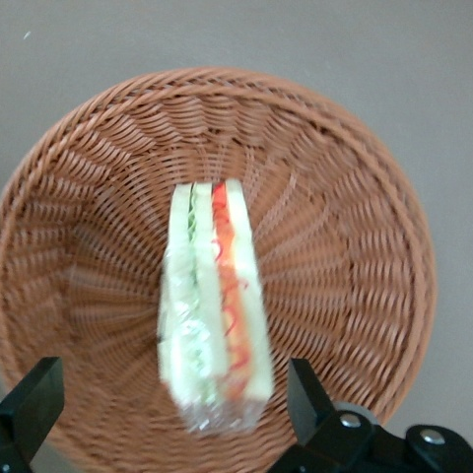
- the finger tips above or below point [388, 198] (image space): Below.
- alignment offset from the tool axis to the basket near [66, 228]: 8.9 centimeters to the left and 4.3 centimeters up.
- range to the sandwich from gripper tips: 4.1 centimeters.
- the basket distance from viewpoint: 27.7 centimeters.
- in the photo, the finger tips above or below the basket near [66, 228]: Below.
